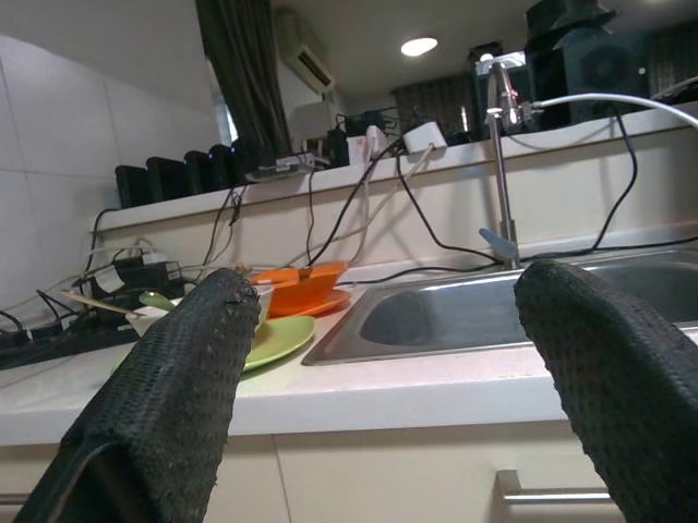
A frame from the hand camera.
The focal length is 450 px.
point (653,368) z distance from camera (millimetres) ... 63
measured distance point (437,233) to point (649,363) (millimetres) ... 839
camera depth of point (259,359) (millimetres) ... 468
